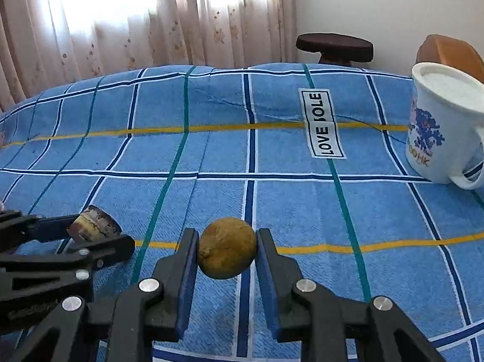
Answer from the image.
Prompt: Planning a pinch grasp: is the round brown fruit at <227, 247> narrower than the 4 cm finger gap?
A. Yes
B. No
Response: A.

Prompt: Identify whichever of the round brown fruit at <227, 247> and the dark round stool at <341, 49> lies farther from the camera.
A. the round brown fruit
B. the dark round stool
Response: B.

